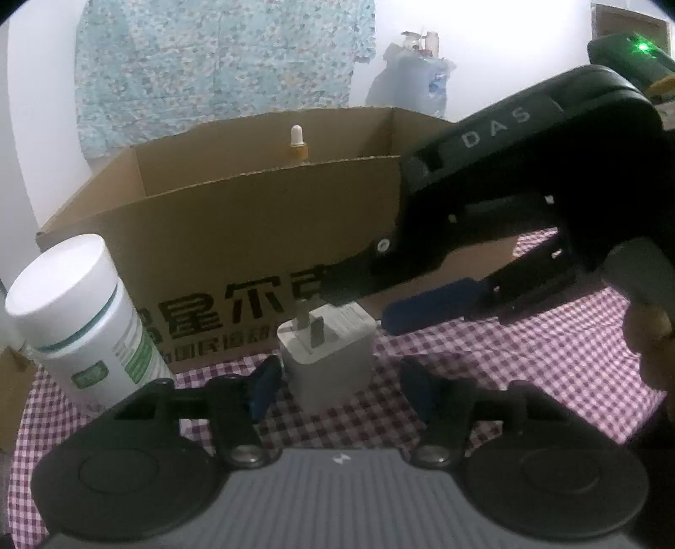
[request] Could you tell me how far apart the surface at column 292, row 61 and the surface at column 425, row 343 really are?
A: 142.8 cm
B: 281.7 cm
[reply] A
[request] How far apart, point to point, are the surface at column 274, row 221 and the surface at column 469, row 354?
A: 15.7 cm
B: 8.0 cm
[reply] A
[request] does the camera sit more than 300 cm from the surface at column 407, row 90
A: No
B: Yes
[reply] A
